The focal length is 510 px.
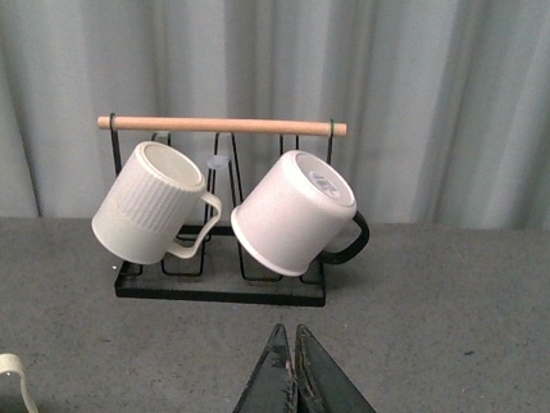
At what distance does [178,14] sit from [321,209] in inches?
11.56

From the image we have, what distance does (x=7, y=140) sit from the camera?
616 millimetres

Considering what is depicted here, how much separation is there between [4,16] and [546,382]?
0.668 meters

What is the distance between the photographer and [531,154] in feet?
2.182

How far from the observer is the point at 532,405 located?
1.441 ft

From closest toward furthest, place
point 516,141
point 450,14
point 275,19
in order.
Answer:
point 450,14
point 275,19
point 516,141

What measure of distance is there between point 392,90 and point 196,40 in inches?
9.65

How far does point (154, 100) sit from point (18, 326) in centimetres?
30.4

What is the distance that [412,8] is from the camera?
0.588 meters

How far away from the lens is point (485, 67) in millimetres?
638

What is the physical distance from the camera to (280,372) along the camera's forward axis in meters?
0.082

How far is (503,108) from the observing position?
0.641 meters

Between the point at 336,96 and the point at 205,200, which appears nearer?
the point at 205,200

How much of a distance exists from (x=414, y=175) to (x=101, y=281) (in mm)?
409

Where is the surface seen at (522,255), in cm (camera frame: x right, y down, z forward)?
(30.3, 6.1, 64.7)

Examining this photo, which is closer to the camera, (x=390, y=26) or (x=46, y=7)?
(x=46, y=7)

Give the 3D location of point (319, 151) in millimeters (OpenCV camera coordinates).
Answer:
(46, -56, 538)

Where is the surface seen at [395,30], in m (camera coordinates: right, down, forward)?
(0.139, -0.205, 0.610)

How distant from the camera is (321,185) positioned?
0.462 m

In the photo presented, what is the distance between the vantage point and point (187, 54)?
59.4 centimetres

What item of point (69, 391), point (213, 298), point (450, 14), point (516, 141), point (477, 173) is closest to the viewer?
point (69, 391)

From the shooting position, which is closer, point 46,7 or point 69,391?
point 69,391

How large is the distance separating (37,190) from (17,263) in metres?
0.131
